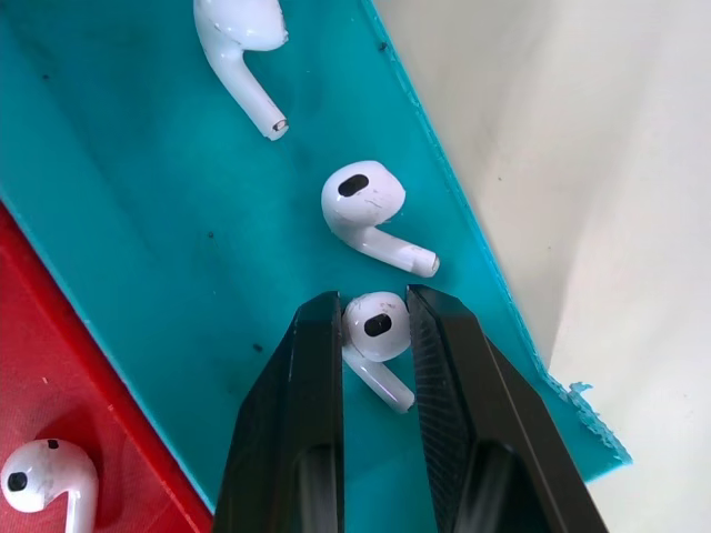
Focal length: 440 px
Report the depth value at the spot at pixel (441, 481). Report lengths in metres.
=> Somewhere near 0.070 metres.
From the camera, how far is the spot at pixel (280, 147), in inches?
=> It's about 4.0 inches away.
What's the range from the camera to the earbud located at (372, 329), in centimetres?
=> Looks like 9.4 centimetres.
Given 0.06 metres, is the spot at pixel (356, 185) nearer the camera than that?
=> no
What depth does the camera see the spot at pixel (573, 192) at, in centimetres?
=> Depth: 11.1 centimetres.
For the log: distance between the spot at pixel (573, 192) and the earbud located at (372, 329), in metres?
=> About 0.064 metres apart.
